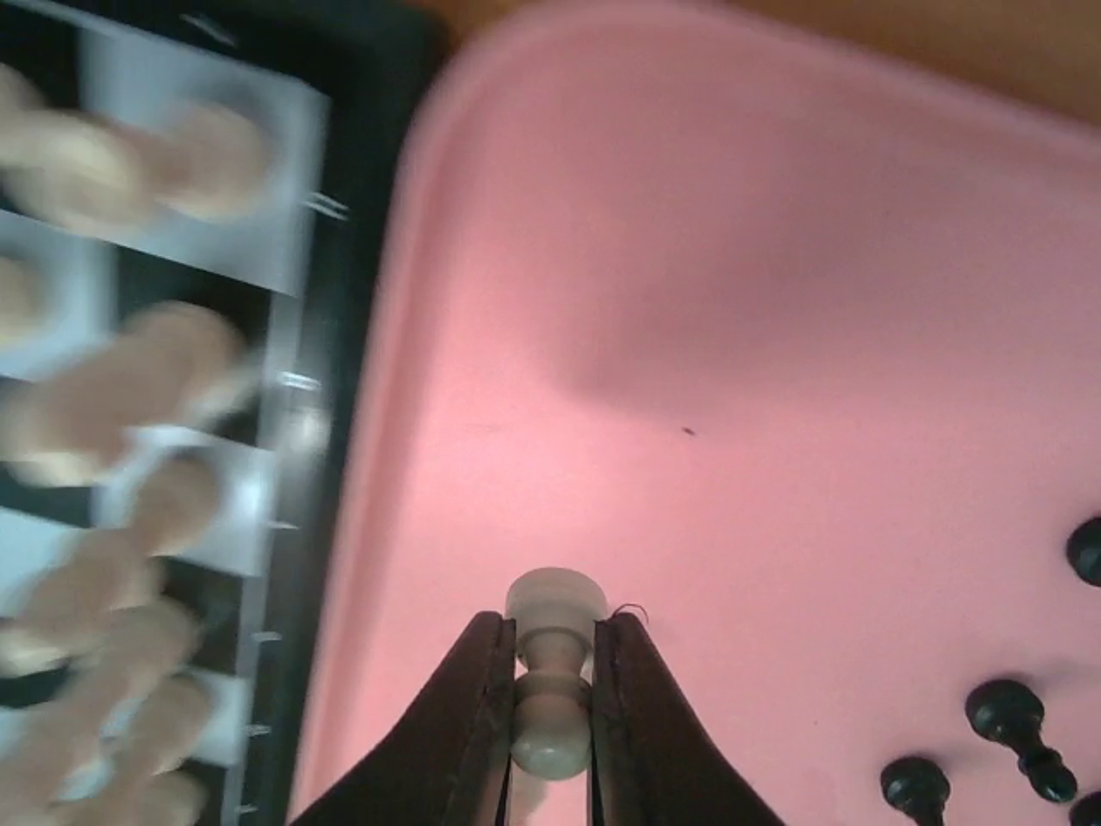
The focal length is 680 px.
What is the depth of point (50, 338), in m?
0.120
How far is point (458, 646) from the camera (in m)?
0.081
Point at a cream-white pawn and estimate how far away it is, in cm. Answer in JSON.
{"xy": [105, 577], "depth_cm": 10.4}
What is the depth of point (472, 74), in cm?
10.0
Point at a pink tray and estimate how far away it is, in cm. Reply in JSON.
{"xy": [735, 343], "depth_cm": 12.6}
